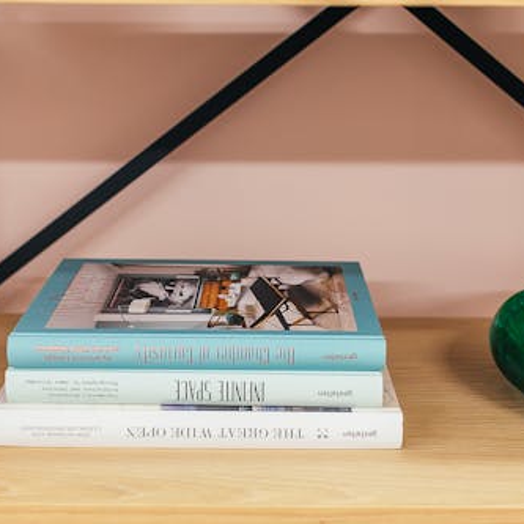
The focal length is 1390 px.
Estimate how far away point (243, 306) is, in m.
1.159
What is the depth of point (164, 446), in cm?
108.7
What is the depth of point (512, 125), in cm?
136.9
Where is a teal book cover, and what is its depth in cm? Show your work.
Position in the image: (202, 315)
Edge pixels: (19, 321), (375, 315)
Apparent size = sqrt((375 - 19)^2 + (321 - 315)^2) = 356 px
Actual size ≈ 28.9 cm
Depth = focal length * actual size / apparent size = 1390 * 28.9 / 356 = 112.8 cm
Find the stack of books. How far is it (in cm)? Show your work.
Position in the image: (197, 357)
Edge pixels: (8, 361), (383, 357)
Apparent size = sqrt((383 - 8)^2 + (361 - 357)^2) = 375 px
Actual size ≈ 29.3 cm
Depth = focal length * actual size / apparent size = 1390 * 29.3 / 375 = 108.6 cm
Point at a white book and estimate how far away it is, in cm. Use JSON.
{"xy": [197, 425], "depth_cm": 108.3}
